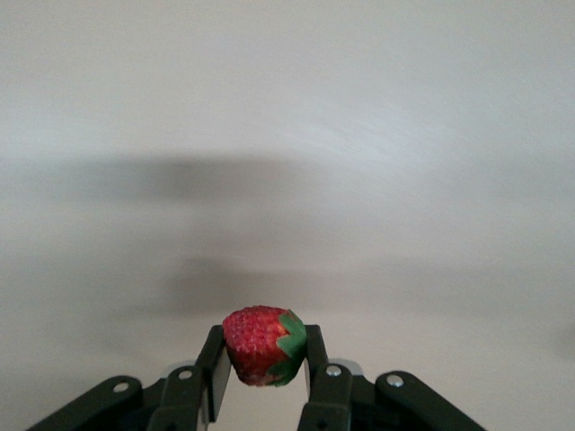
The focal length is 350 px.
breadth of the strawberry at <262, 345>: 32 mm
